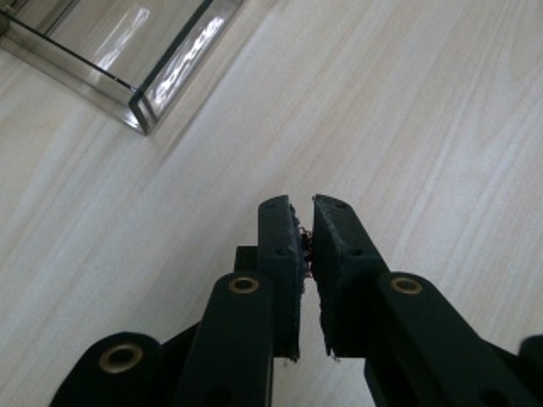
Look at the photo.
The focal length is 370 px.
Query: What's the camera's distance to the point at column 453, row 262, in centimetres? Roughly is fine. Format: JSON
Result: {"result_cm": 16}
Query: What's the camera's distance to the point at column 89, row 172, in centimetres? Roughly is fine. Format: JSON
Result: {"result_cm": 16}
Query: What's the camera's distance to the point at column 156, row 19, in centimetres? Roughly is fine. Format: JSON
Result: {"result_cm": 17}
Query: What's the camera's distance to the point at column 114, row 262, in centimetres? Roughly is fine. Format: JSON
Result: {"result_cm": 15}
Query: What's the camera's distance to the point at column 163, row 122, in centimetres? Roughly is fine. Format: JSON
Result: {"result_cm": 16}
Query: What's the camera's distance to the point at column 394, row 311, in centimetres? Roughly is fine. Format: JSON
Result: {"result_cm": 6}
